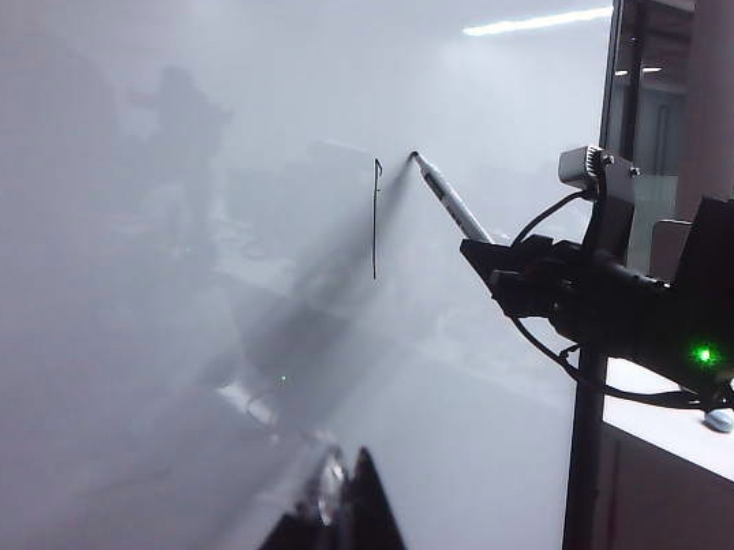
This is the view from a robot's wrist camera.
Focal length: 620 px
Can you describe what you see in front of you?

A black robot arm reaches in from the right, holding a marker with its tip at a glossy whiteboard. A thin, dark, roughly vertical line is drawn on the board, and the surface shows shadows and faint reflections. Behind the board's edge on the right, part of a white tabletop is visible.

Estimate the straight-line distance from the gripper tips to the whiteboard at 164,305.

34.6 cm

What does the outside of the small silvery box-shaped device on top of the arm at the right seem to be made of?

Metal, by the look of it.

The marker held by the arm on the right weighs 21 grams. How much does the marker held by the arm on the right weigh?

21 grams.

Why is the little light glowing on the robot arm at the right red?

It isn't red; it's green.

